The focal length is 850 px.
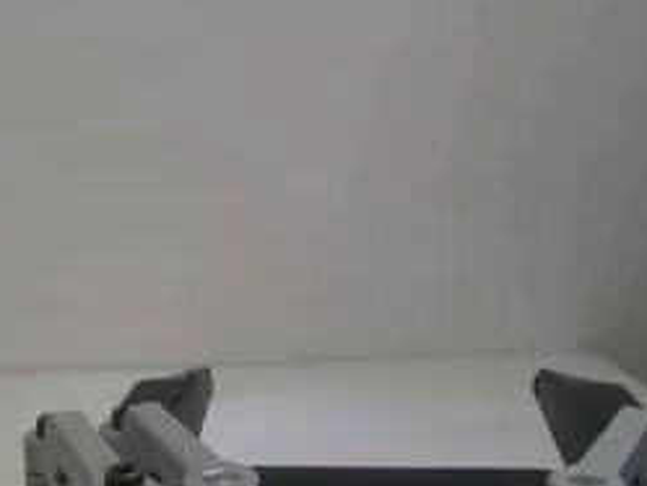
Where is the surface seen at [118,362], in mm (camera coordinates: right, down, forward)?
(-175, 100, 735)

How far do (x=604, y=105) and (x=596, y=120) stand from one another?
1.6cm

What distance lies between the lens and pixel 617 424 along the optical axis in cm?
18.0

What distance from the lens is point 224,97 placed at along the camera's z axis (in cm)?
70.8

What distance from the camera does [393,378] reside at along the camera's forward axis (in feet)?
2.305

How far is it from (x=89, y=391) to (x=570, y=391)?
1.728ft

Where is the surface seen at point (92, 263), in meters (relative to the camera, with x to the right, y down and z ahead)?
(-0.194, 0.016, 0.720)

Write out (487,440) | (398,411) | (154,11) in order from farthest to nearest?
(154,11), (398,411), (487,440)

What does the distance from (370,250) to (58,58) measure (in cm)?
30.6

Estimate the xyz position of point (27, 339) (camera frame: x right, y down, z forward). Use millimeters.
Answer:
(-249, 80, 724)

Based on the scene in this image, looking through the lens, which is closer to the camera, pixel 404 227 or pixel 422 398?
pixel 422 398

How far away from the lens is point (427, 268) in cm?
75.3

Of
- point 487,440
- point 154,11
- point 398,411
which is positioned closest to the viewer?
point 487,440

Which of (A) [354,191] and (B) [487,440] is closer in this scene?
(B) [487,440]

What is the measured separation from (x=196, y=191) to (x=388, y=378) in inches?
8.77

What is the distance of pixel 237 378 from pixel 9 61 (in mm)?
318

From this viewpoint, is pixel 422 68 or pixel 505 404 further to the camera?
pixel 422 68

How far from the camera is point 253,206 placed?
0.727m

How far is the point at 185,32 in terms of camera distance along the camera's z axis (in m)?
0.696

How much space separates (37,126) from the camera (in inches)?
27.40

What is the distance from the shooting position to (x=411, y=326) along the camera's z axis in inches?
29.87

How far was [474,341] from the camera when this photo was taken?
2.517ft

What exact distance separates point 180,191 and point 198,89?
0.086 meters
